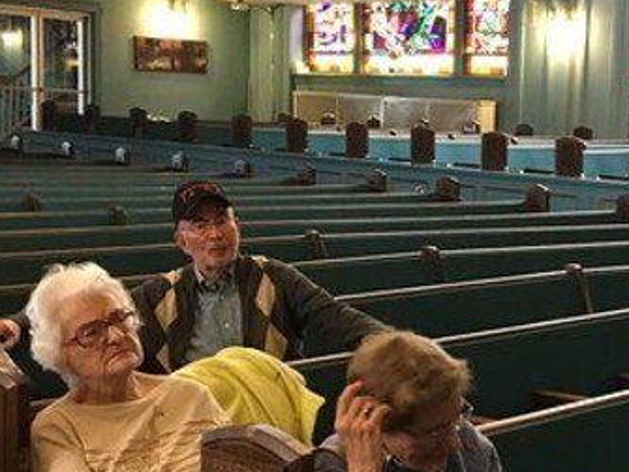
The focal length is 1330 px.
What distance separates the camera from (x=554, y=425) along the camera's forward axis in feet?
9.68

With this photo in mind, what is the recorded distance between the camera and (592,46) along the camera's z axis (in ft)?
53.0

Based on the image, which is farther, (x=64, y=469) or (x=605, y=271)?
(x=605, y=271)

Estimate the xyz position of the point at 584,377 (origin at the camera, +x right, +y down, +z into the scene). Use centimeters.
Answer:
(86, 45, 417)

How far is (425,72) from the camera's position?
60.7ft

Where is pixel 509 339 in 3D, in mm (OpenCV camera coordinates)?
(579, 306, 3914)

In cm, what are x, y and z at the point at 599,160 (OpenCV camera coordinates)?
(256, -68, 1181)

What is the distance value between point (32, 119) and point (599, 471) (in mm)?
15571

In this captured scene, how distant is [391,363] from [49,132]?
13.7 meters

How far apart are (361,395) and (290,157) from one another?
31.3 ft

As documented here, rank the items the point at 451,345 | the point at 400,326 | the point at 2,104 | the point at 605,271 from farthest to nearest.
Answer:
the point at 2,104 → the point at 605,271 → the point at 400,326 → the point at 451,345

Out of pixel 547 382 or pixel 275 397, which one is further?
pixel 547 382

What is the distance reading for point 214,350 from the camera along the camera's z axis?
361 cm

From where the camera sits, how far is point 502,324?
15.7 feet

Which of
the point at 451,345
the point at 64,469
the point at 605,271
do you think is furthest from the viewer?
the point at 605,271

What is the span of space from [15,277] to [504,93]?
12791mm

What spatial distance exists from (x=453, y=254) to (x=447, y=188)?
347cm

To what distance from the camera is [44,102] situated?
17579 mm

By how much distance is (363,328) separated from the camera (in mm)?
3549

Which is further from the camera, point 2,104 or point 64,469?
point 2,104

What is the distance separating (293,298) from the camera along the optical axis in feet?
12.0

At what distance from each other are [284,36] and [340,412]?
18414mm

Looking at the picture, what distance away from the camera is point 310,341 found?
3.75 metres
